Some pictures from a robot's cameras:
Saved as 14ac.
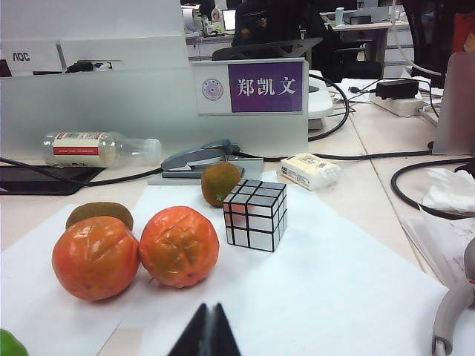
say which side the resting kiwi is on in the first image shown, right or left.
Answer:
Left
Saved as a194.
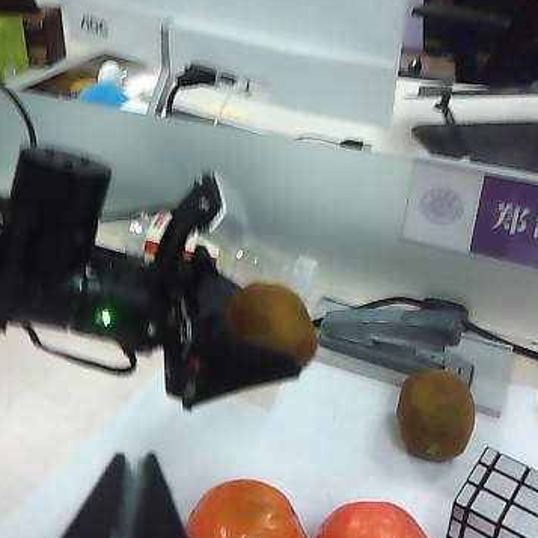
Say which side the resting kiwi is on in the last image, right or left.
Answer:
Right
